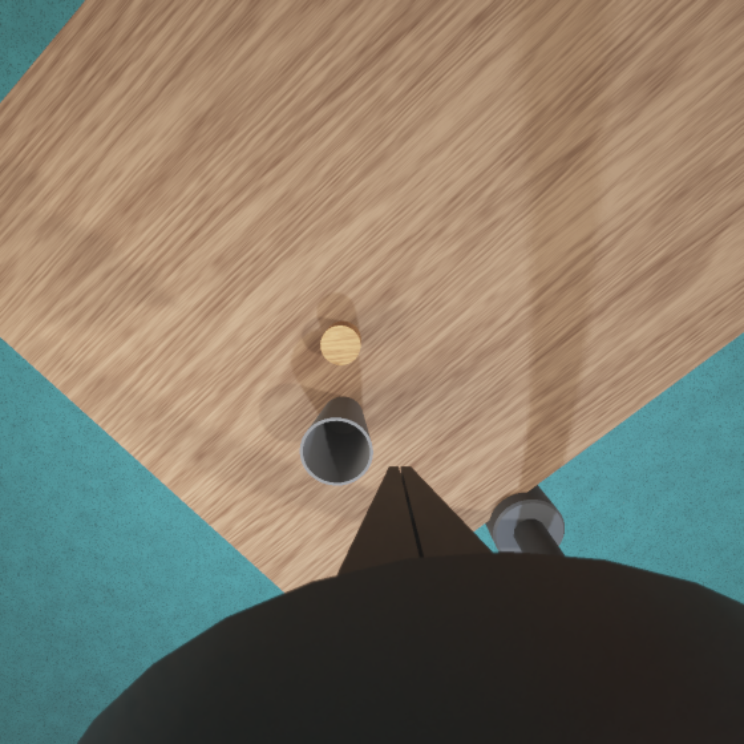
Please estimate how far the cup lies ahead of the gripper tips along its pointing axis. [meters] about 0.30 meters
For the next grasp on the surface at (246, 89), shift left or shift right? left
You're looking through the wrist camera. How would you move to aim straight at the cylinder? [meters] left: 0.04 meters, then up: 0.02 meters
